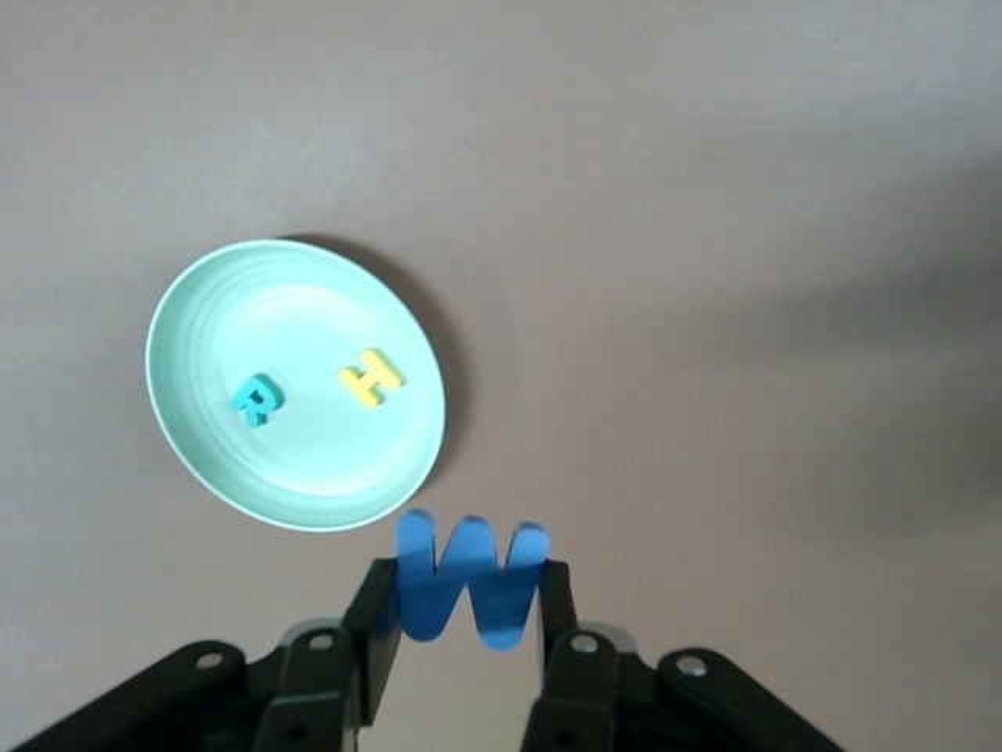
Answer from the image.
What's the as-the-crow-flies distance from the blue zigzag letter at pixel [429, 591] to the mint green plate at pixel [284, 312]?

Close to 28.4cm.

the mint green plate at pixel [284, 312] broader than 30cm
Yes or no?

no

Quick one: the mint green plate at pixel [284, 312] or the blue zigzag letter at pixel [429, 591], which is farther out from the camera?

Looks like the mint green plate.

